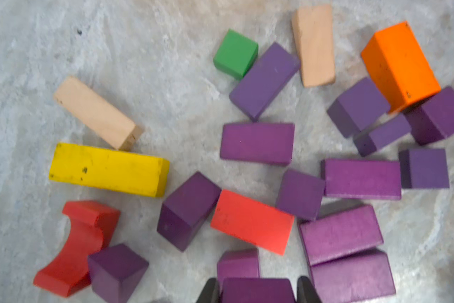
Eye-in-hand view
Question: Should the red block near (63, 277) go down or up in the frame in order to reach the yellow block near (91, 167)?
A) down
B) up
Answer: B) up

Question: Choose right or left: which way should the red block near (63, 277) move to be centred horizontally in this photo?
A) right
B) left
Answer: A) right

